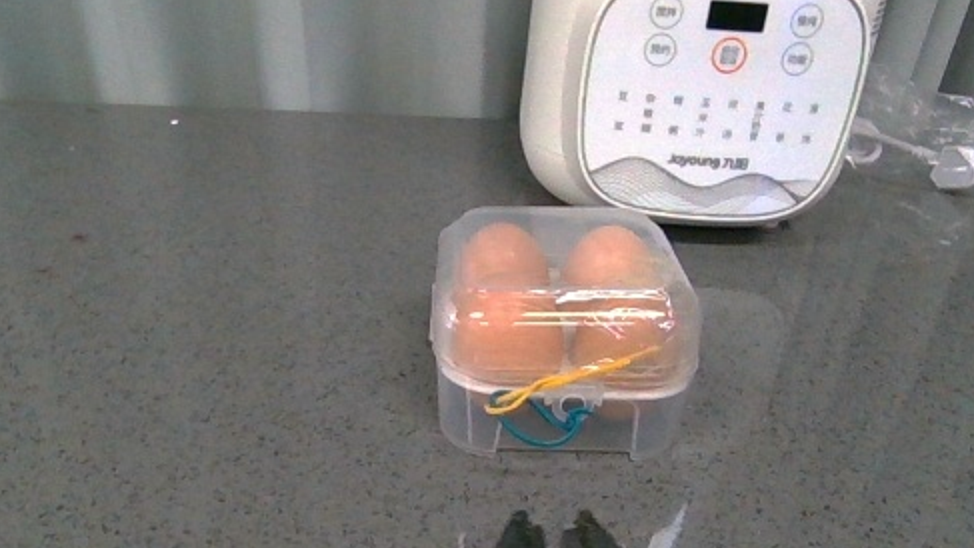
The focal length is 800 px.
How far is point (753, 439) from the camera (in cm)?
33.0
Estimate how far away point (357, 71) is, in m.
0.701
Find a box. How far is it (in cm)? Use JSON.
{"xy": [563, 335], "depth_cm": 28.8}
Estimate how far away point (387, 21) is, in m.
0.679
